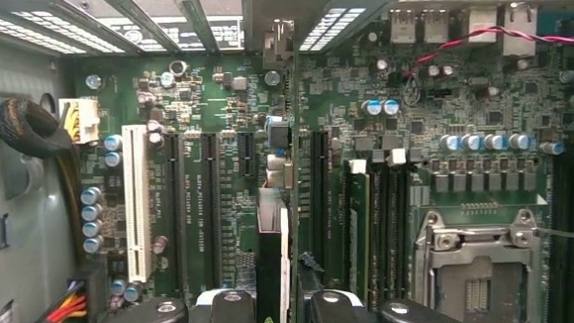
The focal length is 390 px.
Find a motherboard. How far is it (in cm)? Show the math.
Pixel: (410, 170)
Endpoints: (82, 169), (550, 187)
Size in the image = √((550 − 82)² + (187 − 169)²) = 468 px
Physical size ≈ 27.3 cm
Depth = focal length × physical size / size in the image = 390 × 27.3 / 468 = 22.8 cm
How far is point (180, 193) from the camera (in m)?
0.222
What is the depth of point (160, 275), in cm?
22.6
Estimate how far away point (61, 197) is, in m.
0.215
